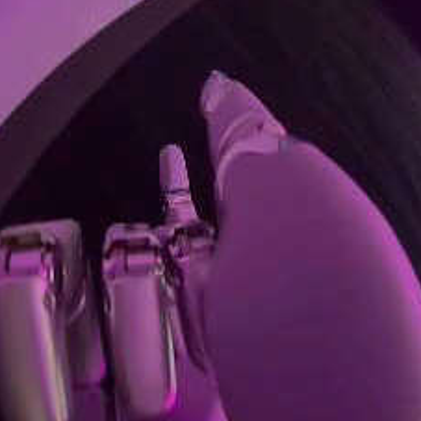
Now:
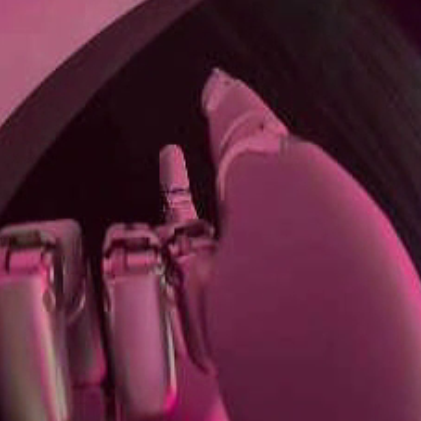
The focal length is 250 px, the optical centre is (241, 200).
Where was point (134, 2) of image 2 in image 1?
[129, 4]
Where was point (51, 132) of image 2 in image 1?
[47, 134]
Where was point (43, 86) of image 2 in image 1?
[39, 88]
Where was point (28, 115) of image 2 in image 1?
[25, 118]
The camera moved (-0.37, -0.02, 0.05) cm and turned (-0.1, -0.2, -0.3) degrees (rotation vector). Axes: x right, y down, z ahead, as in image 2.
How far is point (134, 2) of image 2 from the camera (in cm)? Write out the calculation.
In image 1: (129, 4)
Lens distortion: too large to triangulate
Depth ≈ 22.7 cm
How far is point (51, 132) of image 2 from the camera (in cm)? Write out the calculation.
In image 1: (47, 134)
Lens distortion: too large to triangulate
Depth ≈ 22.6 cm
